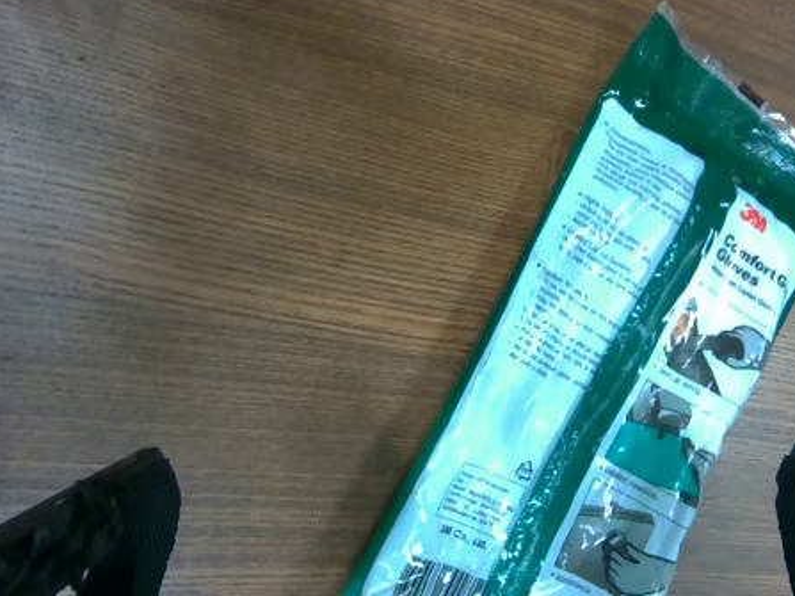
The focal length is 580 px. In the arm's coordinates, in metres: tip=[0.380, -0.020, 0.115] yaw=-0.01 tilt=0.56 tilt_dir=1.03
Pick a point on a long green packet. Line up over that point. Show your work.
Long green packet: pixel (546, 500)
Going straight down, the gripper lands at: (373, 369)
Error right in the image ≈ 0.067 m
Error up in the image ≈ -0.051 m
Image right, in the arm's axes = (cos(yaw), sin(yaw)) = (cos(-0.01), sin(-0.01)) = (1.000, -0.010)
Image up, in the arm's axes = (-sin(yaw), cos(yaw)) = (0.010, 1.000)
Move = error right × image right + error up × image up = 0.067 × (1.000, -0.010) + (-0.051) × (0.010, 1.000) = (0.066, -0.052) m
New position = tip + move = (0.380, -0.020) + (0.066, -0.052) = (0.446, -0.072) m
Length of the move = √(0.066² + (-0.052)²) = 0.084 m
Lined up already (within 0.02 m)? 0.084 ≥ 0.02, so no
